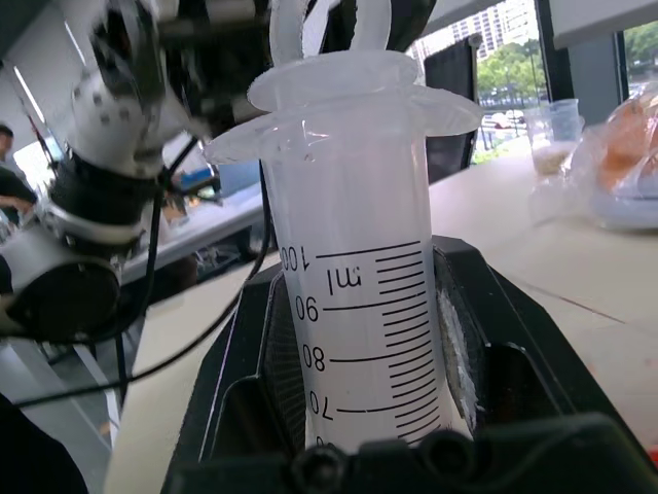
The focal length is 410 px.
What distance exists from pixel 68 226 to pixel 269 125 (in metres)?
0.23

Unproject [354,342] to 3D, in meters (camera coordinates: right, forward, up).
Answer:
(0.006, 0.077, -0.018)

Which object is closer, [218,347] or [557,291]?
[218,347]

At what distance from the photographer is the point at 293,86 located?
0.08 m

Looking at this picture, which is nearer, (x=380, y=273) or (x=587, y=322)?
(x=380, y=273)

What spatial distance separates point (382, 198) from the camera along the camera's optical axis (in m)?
0.08

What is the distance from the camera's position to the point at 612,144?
39.0 cm

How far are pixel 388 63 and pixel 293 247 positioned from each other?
1.53 inches

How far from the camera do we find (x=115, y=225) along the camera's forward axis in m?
0.26

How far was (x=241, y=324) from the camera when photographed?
0.07 metres

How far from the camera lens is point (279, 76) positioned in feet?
0.26

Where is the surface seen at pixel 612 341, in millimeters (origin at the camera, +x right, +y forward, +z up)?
(184, 256, -60)

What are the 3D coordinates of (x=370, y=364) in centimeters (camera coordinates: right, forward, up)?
(0.9, 7.8, -2.3)

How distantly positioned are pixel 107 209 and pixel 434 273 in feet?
0.77

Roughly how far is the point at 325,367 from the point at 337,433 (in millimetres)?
14

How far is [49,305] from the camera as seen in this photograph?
261 millimetres

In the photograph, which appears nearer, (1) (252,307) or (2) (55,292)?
(1) (252,307)

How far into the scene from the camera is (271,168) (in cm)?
8.3

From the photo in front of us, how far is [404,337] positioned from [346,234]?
0.075 ft

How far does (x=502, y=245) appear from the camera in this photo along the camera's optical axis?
0.42 meters

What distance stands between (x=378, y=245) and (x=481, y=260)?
0.02 metres
